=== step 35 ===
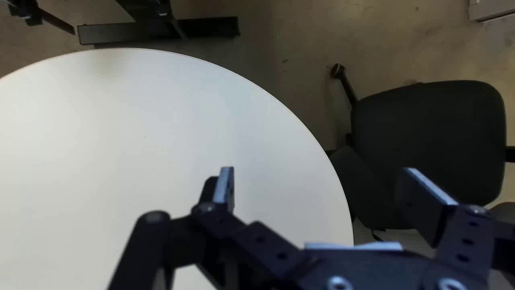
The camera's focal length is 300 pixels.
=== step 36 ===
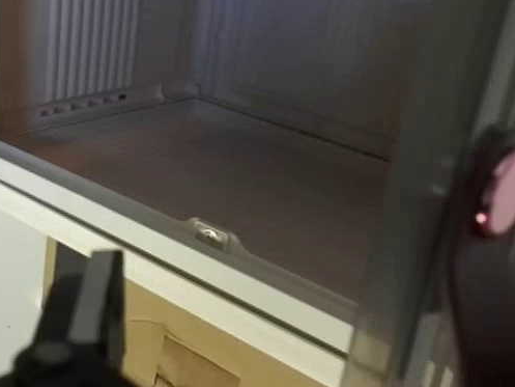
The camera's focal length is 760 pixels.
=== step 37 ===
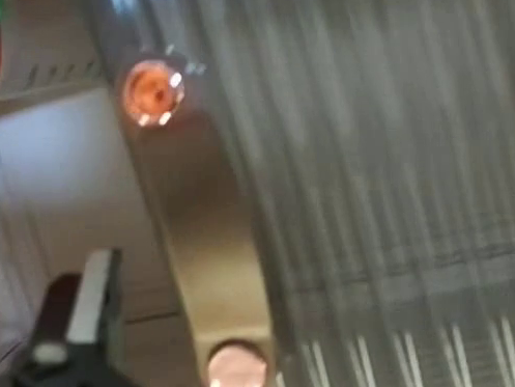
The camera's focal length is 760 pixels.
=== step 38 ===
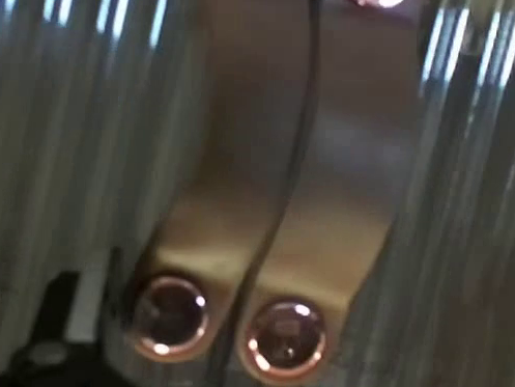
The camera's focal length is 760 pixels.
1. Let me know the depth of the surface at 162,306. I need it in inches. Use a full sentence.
From the lens, the surface at 162,306 is about 6.0 inches away.
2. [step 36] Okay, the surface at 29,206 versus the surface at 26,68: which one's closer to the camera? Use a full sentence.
Of the surface at 29,206 and the surface at 26,68, the camera is closer to the surface at 29,206.
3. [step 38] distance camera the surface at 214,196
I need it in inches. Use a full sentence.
The surface at 214,196 lies at roughly 6.0 inches from the camera.
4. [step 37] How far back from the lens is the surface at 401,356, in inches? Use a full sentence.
Along the camera's viewing axis, the surface at 401,356 is 7.9 inches out.
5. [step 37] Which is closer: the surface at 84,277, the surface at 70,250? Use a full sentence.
Checking the surface at 84,277 against the surface at 70,250, the one with less depth is the surface at 84,277.
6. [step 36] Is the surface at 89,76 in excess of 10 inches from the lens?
Yes.
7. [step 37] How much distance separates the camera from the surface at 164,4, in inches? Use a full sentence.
The depth of the surface at 164,4 is 7.2 inches.
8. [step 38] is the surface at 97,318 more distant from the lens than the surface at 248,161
No.
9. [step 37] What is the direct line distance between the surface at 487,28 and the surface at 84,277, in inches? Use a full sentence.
The segment joining the surface at 487,28 and the surface at 84,277 has a length of 4.3 inches.
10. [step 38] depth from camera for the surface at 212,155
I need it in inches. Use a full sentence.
Measured from the camera, the surface at 212,155 is 6.0 inches away.
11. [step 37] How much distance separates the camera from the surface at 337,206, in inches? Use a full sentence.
The surface at 337,206 lies at roughly 7.6 inches from the camera.
